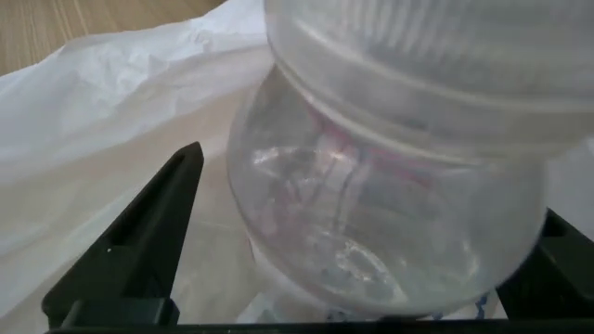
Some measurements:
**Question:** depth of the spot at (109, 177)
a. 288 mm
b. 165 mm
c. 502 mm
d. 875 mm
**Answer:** b. 165 mm

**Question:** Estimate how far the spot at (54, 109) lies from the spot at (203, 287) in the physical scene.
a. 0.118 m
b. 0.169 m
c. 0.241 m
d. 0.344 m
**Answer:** a. 0.118 m

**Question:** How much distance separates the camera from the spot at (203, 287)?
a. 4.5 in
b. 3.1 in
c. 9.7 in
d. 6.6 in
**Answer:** d. 6.6 in

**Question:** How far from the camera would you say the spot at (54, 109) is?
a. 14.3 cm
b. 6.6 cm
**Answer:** a. 14.3 cm

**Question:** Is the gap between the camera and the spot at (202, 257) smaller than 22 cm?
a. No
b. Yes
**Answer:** b. Yes

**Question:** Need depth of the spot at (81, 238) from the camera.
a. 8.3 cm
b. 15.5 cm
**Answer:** b. 15.5 cm

